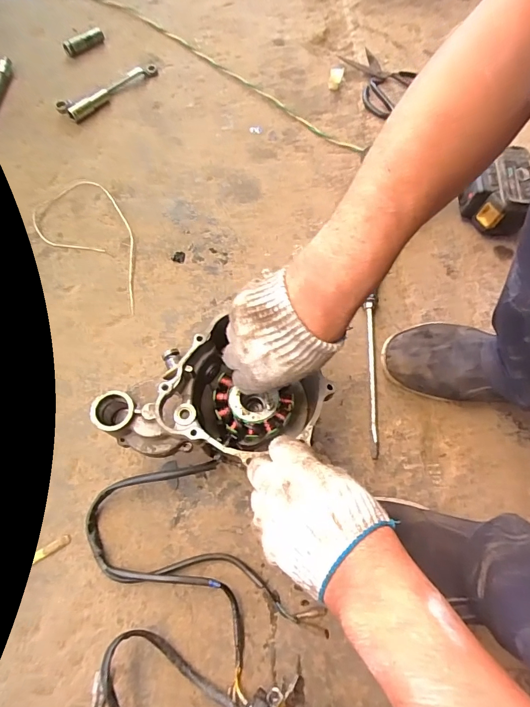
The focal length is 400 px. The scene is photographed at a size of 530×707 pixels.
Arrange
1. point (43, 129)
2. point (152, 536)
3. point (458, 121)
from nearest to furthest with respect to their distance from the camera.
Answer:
point (458, 121)
point (152, 536)
point (43, 129)

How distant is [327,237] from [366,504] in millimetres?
205

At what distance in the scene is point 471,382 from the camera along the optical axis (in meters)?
0.46

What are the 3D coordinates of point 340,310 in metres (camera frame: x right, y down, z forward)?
(0.060, -0.034, 0.317)

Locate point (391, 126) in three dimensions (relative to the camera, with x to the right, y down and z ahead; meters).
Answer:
(0.096, -0.172, 0.301)

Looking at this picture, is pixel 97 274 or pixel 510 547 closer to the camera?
pixel 510 547

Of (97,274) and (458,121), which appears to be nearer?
(458,121)

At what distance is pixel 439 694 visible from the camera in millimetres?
205

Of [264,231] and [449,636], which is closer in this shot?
[449,636]

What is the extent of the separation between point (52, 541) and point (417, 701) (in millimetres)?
367

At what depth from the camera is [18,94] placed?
2.238ft

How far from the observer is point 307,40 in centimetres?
81.7

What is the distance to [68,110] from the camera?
2.142ft

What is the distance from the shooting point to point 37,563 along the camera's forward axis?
40.5cm

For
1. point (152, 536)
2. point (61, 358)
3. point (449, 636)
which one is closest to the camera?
point (449, 636)

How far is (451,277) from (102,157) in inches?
22.58

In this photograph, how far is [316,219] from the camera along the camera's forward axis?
61.5 centimetres

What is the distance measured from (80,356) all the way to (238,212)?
311 mm

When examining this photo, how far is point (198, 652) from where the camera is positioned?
38.3 centimetres

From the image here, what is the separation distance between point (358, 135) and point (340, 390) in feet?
1.57

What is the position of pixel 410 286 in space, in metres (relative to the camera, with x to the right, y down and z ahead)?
(0.209, -0.096, 0.572)

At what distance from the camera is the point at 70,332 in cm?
51.7

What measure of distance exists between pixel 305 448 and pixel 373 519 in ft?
0.24
